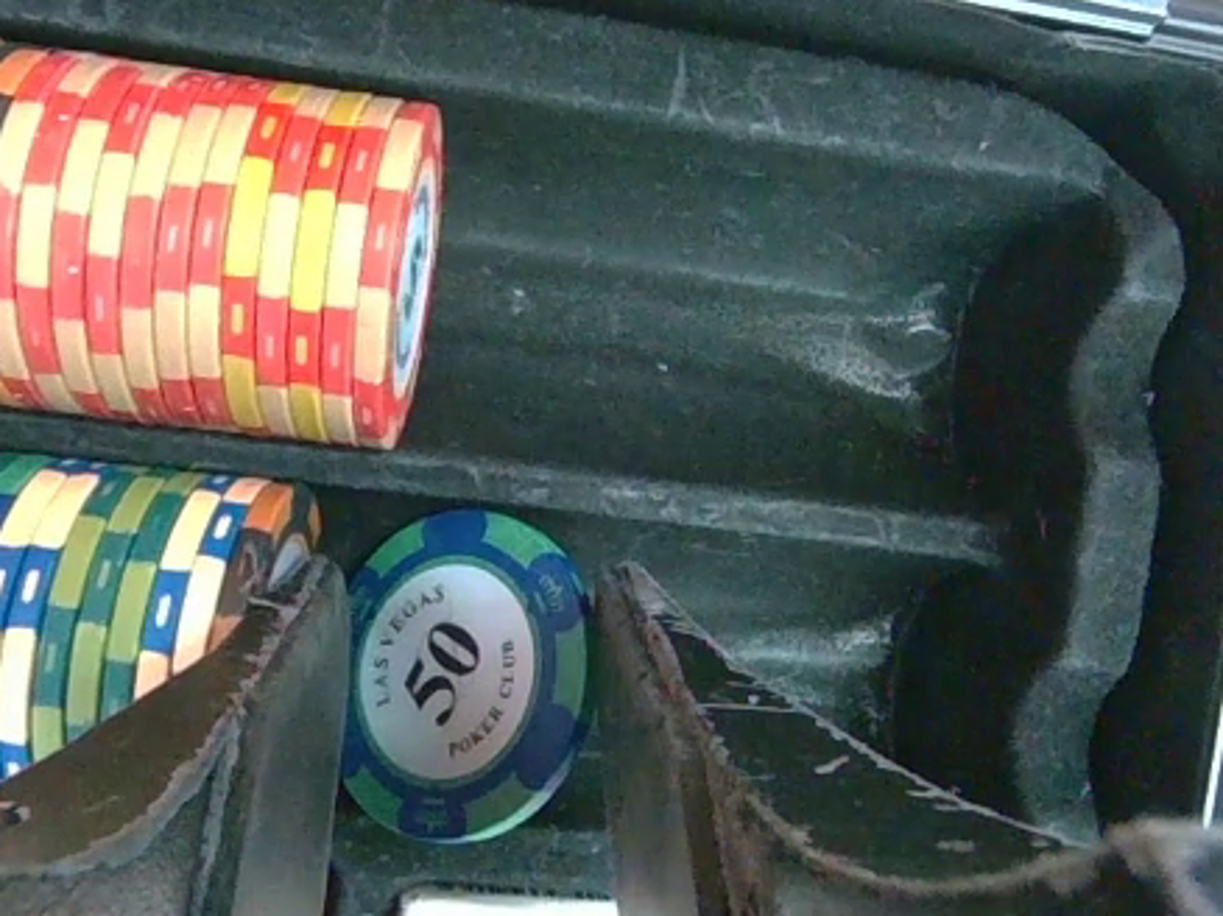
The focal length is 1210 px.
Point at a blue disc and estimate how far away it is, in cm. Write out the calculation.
Position in the image: (467, 593)
Edge pixels: (461, 842), (473, 510)
Apparent size = sqrt((473 - 461)**2 + (842 - 510)**2) = 332 px
Real size ~ 3.7 cm
Depth = focal length * real size / apparent size = 1210 * 3.7 / 332 = 13.5 cm
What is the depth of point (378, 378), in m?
0.126
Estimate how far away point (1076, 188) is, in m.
0.141
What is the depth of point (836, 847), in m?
0.066
